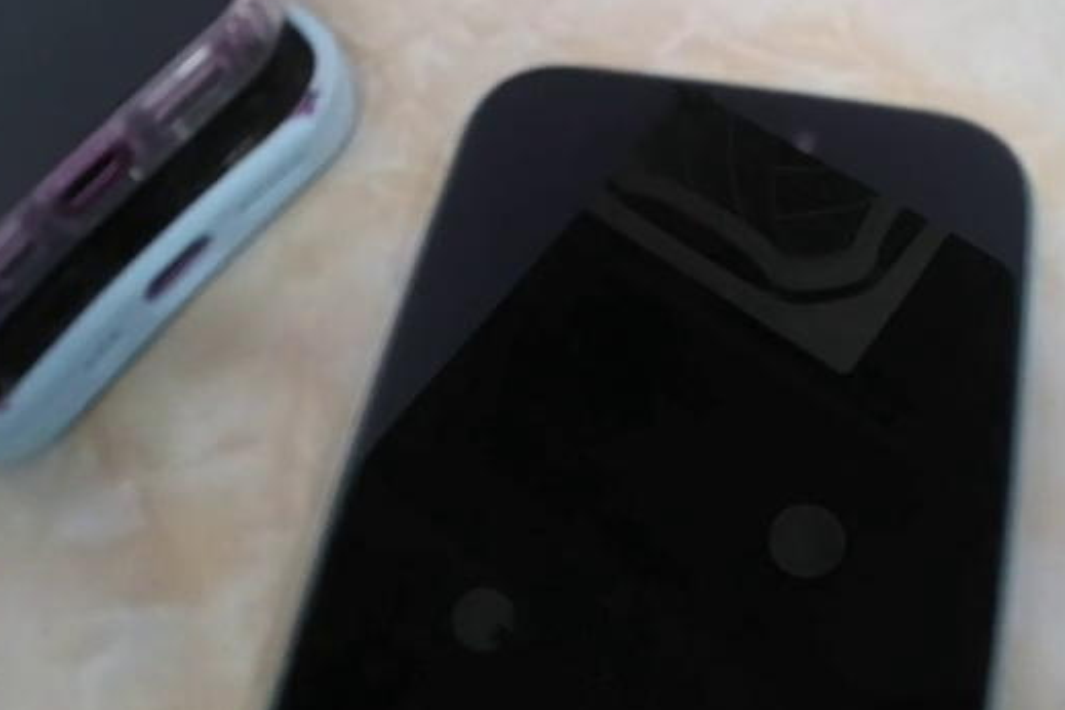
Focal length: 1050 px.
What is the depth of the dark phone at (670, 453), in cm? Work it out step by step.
Actual span ≈ 7.0 cm
Endpoints: (361, 422), (1010, 487)
Apparent span = √((1010 − 361)² + (487 − 422)²) = 652 px
Depth = focal length × actual span / apparent span = 1050 × 7.0 / 652 = 11.3 cm
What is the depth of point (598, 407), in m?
0.112
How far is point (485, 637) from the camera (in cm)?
10.2
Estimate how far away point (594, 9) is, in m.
0.152
